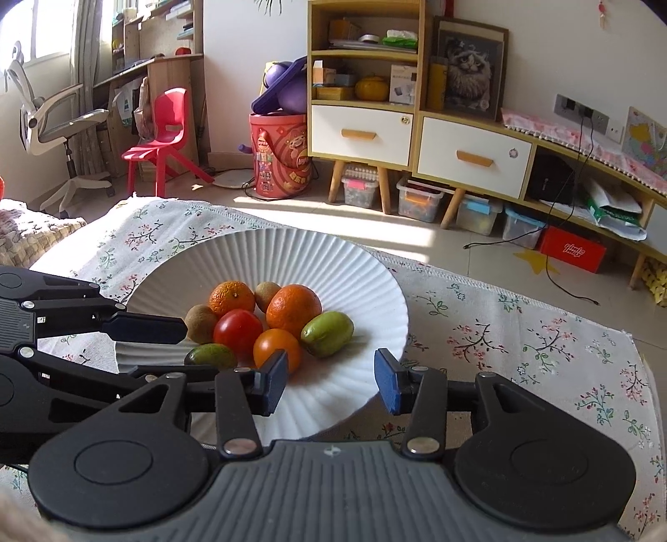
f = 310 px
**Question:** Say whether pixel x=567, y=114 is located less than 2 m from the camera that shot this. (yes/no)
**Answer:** Yes

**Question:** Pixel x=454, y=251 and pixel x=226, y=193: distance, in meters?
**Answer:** 0.982

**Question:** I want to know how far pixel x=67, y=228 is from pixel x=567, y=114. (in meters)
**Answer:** 1.500

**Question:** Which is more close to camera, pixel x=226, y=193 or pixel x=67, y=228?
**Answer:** pixel x=67, y=228

